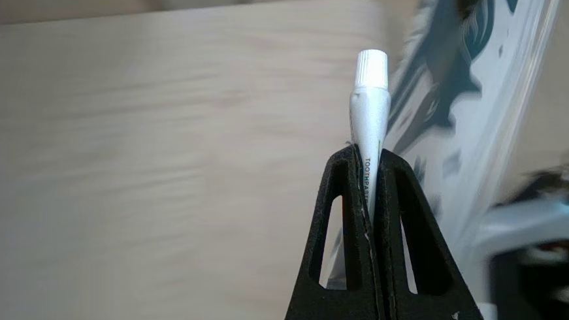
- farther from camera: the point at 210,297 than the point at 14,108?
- No.
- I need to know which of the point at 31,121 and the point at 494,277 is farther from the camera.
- The point at 494,277.
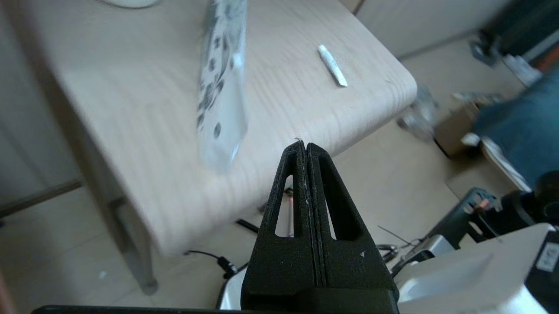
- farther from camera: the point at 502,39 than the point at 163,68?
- Yes.
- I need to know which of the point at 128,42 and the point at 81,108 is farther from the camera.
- The point at 128,42.
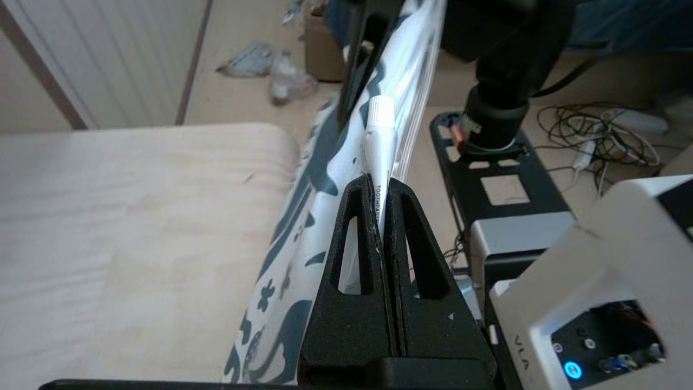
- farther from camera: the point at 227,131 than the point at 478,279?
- No.
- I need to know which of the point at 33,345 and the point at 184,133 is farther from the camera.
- The point at 184,133.
